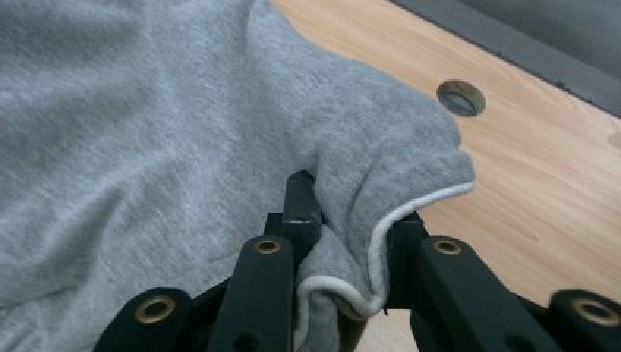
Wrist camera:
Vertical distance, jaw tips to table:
13 centimetres
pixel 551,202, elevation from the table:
0 centimetres
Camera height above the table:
23 centimetres
